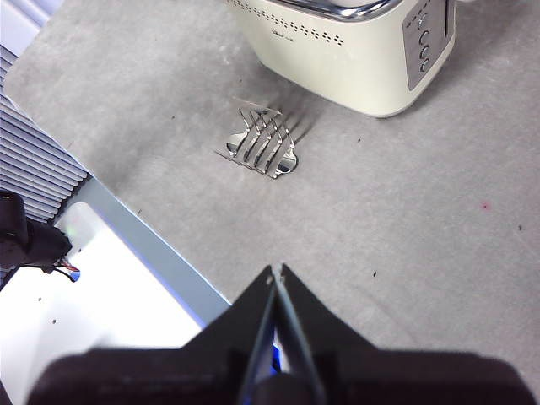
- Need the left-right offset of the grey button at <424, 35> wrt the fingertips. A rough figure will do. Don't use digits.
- right by one hundred thirty-nine millimetres
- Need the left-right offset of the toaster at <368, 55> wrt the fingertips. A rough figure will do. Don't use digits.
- right by eighty-four millimetres
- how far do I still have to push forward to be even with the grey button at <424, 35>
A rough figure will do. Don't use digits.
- two hundred eighty-eight millimetres
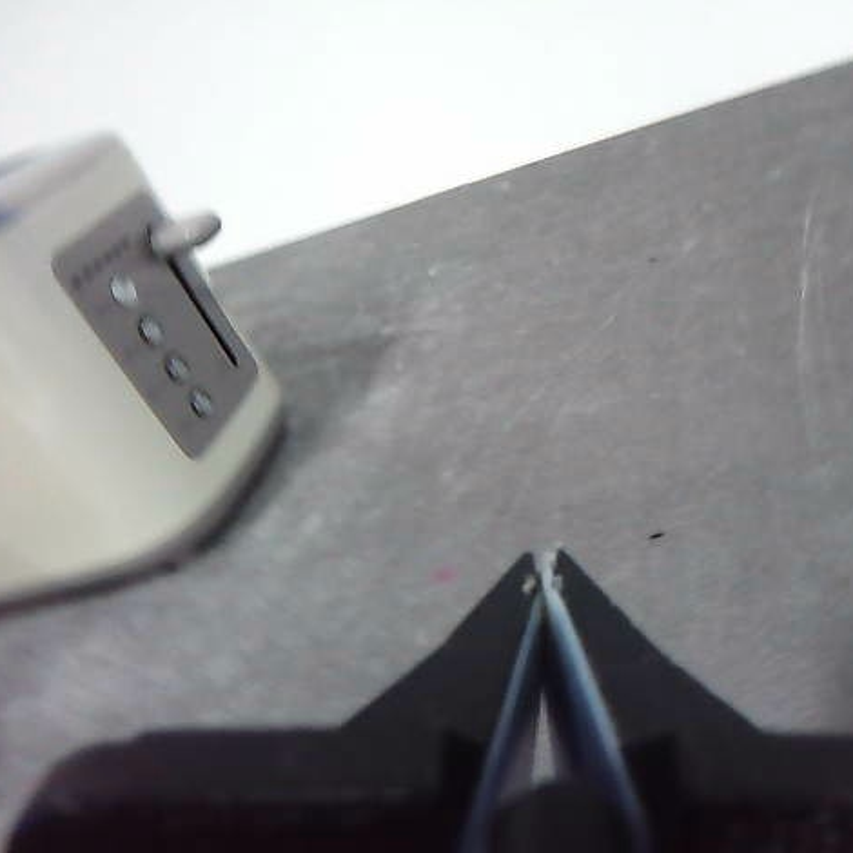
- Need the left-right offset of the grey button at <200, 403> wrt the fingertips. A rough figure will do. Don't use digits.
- left by one hundred sixty-eight millimetres
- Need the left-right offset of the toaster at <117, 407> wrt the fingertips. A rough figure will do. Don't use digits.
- left by one hundred eighty-eight millimetres
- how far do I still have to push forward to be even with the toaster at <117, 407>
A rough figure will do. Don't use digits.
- two hundred thirty-three millimetres
